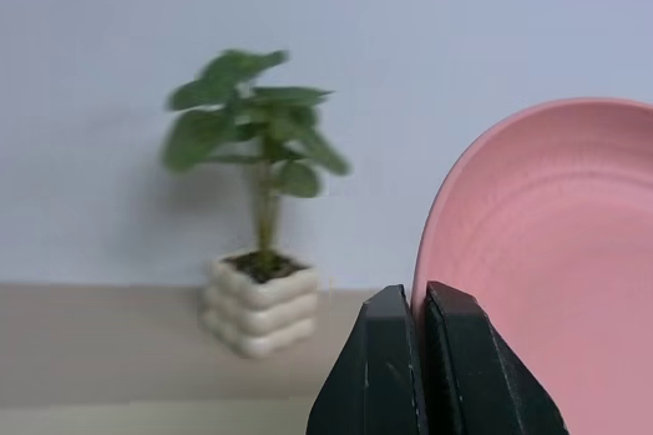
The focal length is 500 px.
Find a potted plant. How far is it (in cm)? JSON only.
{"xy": [237, 121], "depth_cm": 41.8}
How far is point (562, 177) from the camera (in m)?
0.160
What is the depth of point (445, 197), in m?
0.120
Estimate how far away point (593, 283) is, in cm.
14.7
